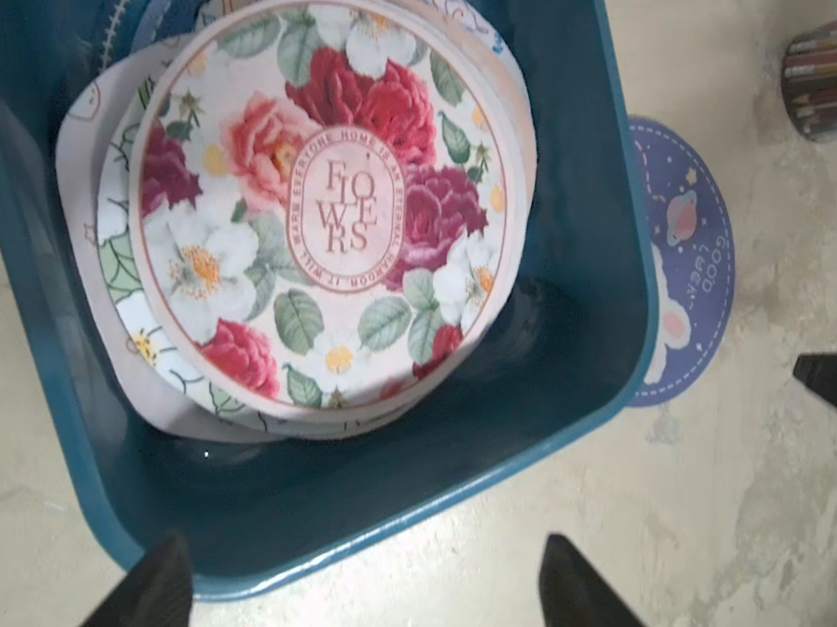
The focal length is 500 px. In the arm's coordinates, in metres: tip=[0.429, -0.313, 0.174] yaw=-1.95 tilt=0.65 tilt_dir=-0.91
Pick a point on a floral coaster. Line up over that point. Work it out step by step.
Floral coaster: pixel (320, 196)
Spot straight below the gripper: (278, 431)
Offset right in the image ≈ 0.014 m
Offset up in the image ≈ 0.096 m
Image right, in the arm's axes = (cos(yaw), sin(yaw)) = (cos(-1.95), sin(-1.95)) = (-0.370, -0.929)
Image up, in the arm's axes = (-sin(yaw), cos(yaw)) = (0.929, -0.370)
Move = offset right · image right + offset up · image up = 0.014 · (-0.370, -0.929) + 0.096 · (0.929, -0.370) = (0.084, -0.049) m
Goal = tip + move = (0.429, -0.313) + (0.084, -0.049) = (0.513, -0.362) m
Length of the move = √(0.084² + (-0.049)²) = 0.097 m
Already lined up (within 0.02 m)? 0.097 ≥ 0.02, so no
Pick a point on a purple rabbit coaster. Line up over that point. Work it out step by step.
Purple rabbit coaster: pixel (686, 257)
Spot straight below the gripper: (278, 431)
Offset right in the image ≈ 0.267 m
Offset up in the image ≈ 0.087 m
Image right, in the arm's axes = (cos(yaw), sin(yaw)) = (cos(-1.95), sin(-1.95)) = (-0.370, -0.929)
Image up, in the arm's axes = (-sin(yaw), cos(yaw)) = (0.929, -0.370)
Move = offset right · image right + offset up · image up = 0.267 · (-0.370, -0.929) + 0.087 · (0.929, -0.370) = (-0.018, -0.280) m
Goal = tip + move = (0.429, -0.313) + (-0.018, -0.280) = (0.411, -0.593) m
Length of the move = √((-0.018)² + (-0.280)²) = 0.281 m
Already lined up (within 0.02 m)? 0.281 ≥ 0.02, so no
